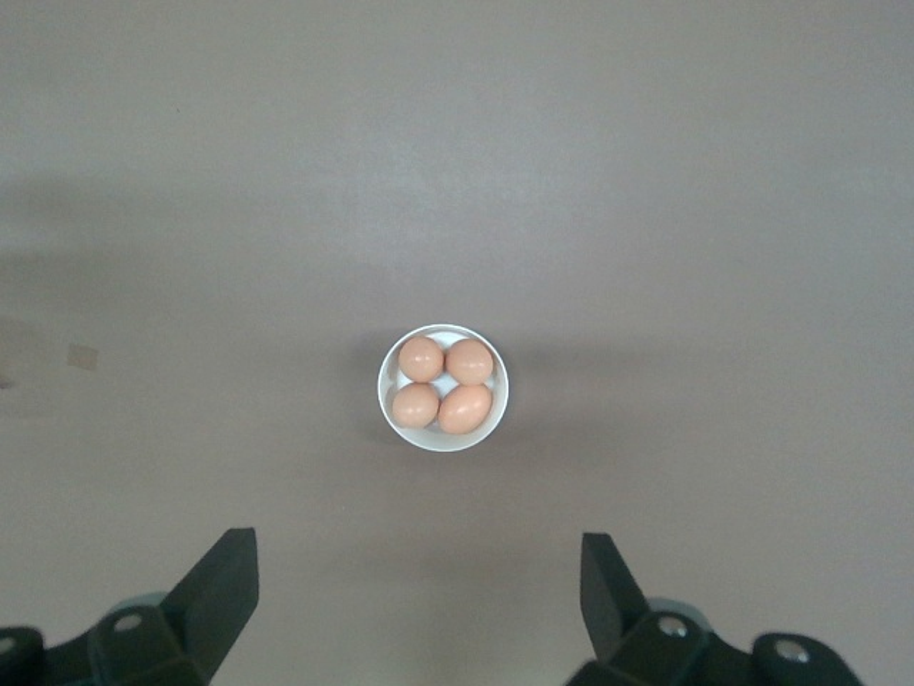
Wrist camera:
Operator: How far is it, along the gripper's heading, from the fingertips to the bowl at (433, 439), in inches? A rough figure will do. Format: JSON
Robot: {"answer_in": 14}
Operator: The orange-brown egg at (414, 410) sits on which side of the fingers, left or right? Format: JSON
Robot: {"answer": "left"}
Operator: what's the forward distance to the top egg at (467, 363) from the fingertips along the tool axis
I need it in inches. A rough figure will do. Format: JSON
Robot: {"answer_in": 13}
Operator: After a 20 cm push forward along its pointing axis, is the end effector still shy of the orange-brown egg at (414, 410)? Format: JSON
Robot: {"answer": true}
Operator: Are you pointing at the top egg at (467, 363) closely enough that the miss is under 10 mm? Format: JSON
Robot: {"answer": false}
